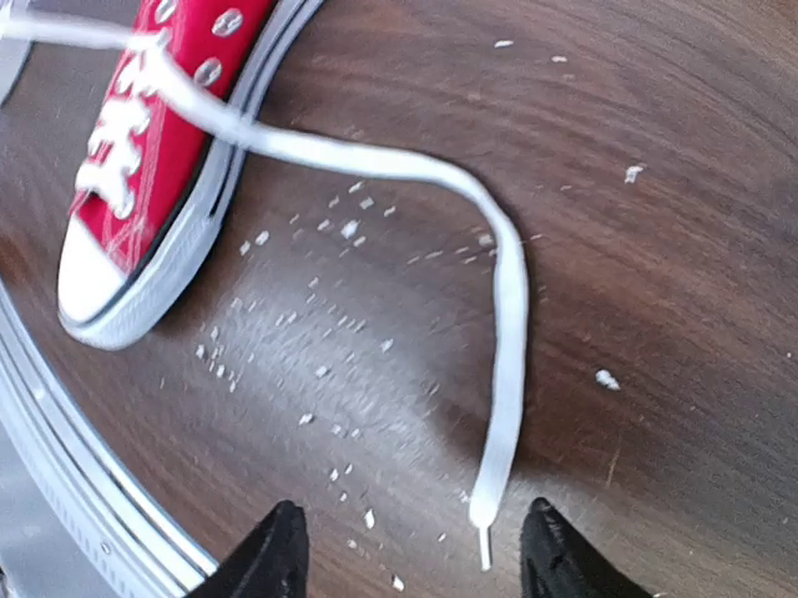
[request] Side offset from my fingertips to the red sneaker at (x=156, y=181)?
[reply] left: 9.4 cm
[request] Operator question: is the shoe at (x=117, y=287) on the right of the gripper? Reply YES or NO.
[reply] NO
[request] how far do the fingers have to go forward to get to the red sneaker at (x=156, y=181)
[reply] about 7.7 cm
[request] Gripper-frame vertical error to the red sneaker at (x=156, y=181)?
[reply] up: 7.2 cm
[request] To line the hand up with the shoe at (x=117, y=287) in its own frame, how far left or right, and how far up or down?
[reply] left: 11.5 cm and up: 3.4 cm
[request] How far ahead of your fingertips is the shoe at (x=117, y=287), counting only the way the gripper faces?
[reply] about 6.7 cm
